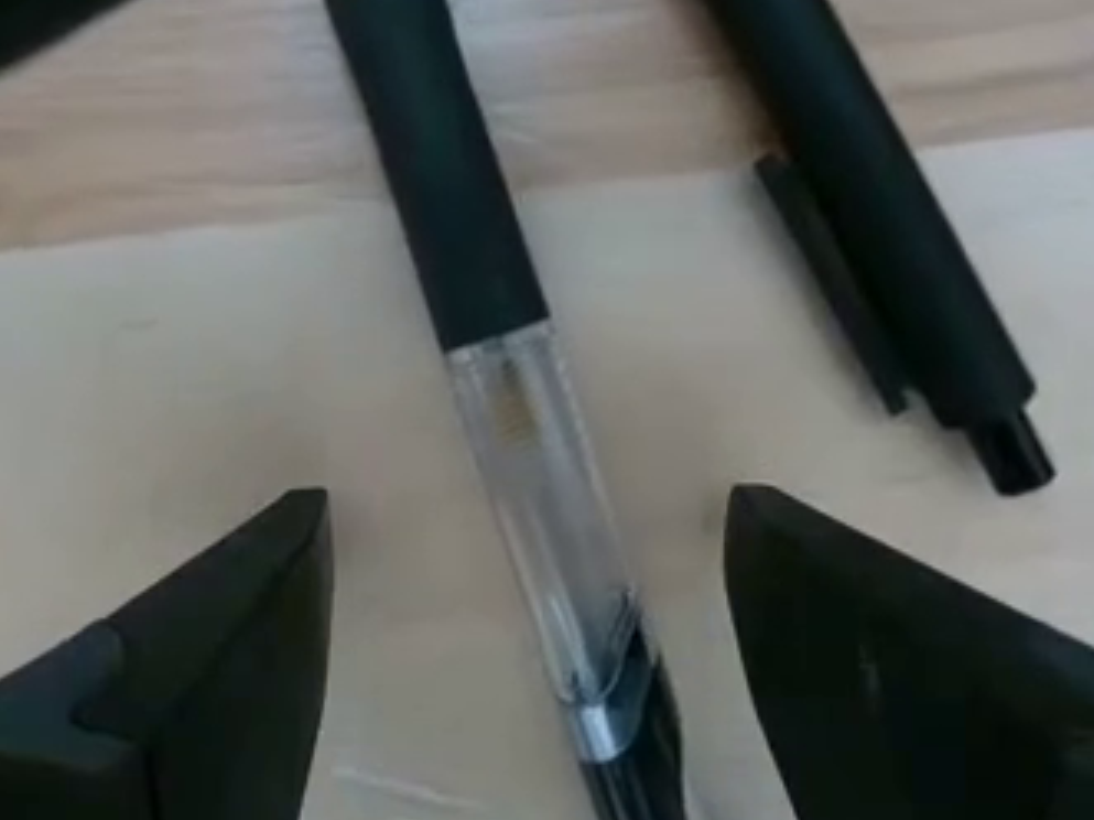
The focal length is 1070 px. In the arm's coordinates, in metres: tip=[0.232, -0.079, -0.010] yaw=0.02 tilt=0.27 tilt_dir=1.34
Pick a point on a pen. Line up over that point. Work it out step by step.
Pen: at (388, 11)
Spot straight below the gripper: (537, 530)
Offset right in the image ≈ -0.015 m
Offset up in the image ≈ 0.052 m
Image right, in the arm's axes = (cos(yaw), sin(yaw)) = (cos(0.02), sin(0.02)) = (1.000, 0.020)
Image up, in the arm's axes = (-sin(yaw), cos(yaw)) = (-0.020, 1.000)
Move = offset right × image right + offset up × image up = -0.015 × (1.000, 0.020) + 0.052 × (-0.020, 1.000) = (-0.016, 0.052) m
Goal = tip + move = (0.232, -0.079) + (-0.016, 0.052) = (0.216, -0.027) m
Distance to move = √((-0.016)² + 0.052²) = 0.054 m
Already lined up (within 0.02 m)? 0.054 ≥ 0.02, so no
